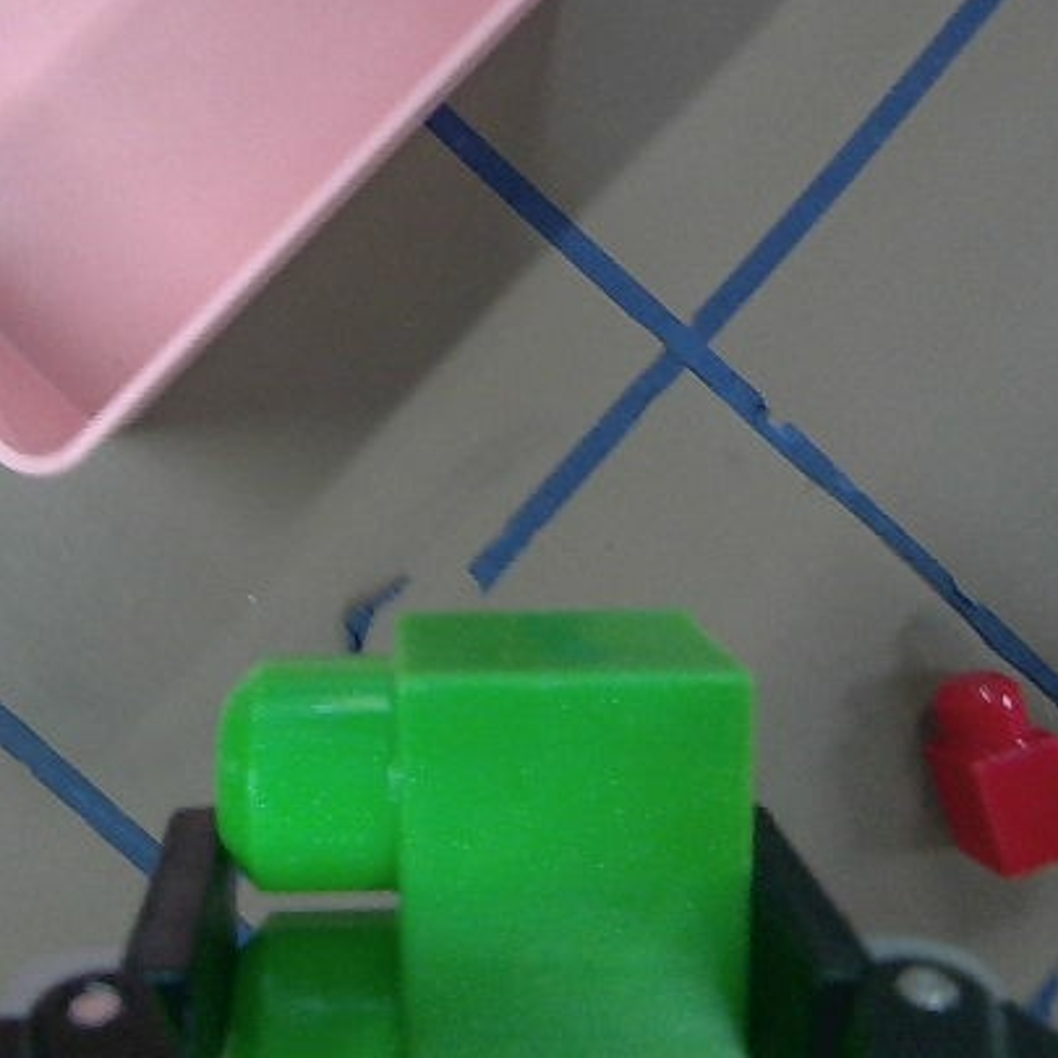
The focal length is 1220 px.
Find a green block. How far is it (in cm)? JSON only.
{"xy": [539, 771], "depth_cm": 12.6}
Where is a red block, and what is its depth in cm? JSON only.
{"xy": [1004, 771], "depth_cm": 37.4}
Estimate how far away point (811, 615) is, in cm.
40.2
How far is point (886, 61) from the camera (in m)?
0.41
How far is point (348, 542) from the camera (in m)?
0.39
